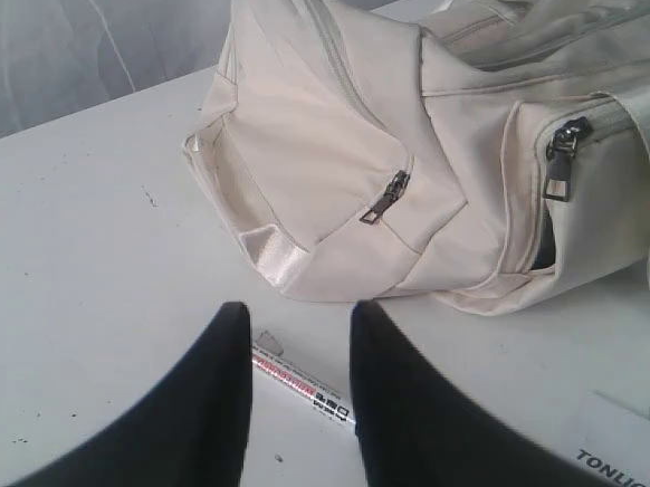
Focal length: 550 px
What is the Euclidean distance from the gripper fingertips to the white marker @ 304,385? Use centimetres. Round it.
18 cm
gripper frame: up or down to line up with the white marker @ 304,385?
down
